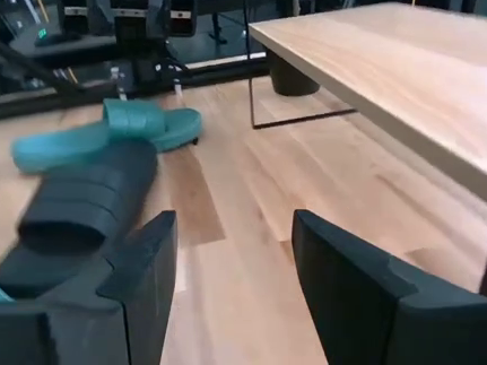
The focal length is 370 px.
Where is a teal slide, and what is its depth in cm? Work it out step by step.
Location: (136, 120)
Opposite edges: (13, 146), (199, 114)
Apparent size = √((199 − 13)² + (146 − 114)²) = 189 px
Real size ≈ 25.4 cm
Distance from the camera = focal length × real size ÷ apparent size = 370 × 25.4 ÷ 189 = 49.7 cm
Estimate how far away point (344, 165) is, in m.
0.422
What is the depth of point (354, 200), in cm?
36.6
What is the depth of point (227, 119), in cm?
57.8
